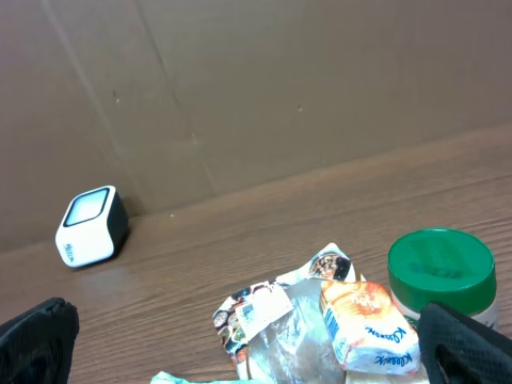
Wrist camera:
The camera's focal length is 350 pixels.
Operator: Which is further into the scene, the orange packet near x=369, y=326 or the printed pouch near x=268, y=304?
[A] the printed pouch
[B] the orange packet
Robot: [A]
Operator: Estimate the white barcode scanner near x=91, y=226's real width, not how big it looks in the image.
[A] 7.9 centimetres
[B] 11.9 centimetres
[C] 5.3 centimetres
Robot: [B]
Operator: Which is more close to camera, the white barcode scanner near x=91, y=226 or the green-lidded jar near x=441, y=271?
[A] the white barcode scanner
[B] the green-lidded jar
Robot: [B]
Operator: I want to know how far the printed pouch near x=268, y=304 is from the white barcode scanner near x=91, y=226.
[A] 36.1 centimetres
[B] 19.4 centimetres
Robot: [A]
